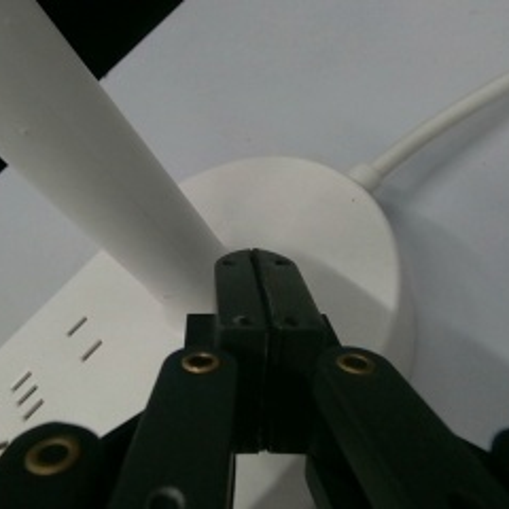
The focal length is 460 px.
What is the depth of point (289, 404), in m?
0.076
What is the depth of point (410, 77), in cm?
18.6
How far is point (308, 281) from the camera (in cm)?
11.7
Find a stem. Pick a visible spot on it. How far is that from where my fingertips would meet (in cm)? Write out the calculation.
Where the fingertips would meet: pixel (241, 281), depth ≈ 11.2 cm
Stem: pixel (77, 149), depth ≈ 8.2 cm
Ahead = object depth - fingertip depth = 8.2 - 11.2 = -3.0 cm
Right of the fingertips ≈ -3.2 cm
Down from the fingertips ≈ -2.5 cm
Distance = sqrt(ahead^2 + right^2 + down^2) = sqrt((-3.0)^2 + (-3.2)^2 + (-2.5)^2) = 5.0 cm
